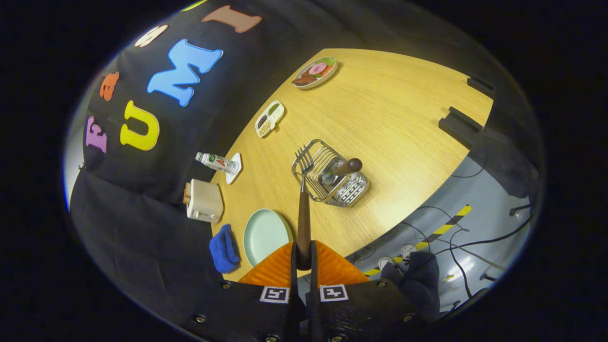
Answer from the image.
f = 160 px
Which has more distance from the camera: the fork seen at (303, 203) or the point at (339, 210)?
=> the point at (339, 210)
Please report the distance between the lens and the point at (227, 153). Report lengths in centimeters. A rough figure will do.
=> 79 cm
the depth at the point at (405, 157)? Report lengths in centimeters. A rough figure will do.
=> 24 cm
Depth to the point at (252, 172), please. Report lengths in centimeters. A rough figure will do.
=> 55 cm
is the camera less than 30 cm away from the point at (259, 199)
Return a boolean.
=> false
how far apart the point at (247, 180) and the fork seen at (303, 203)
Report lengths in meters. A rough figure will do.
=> 0.43 m
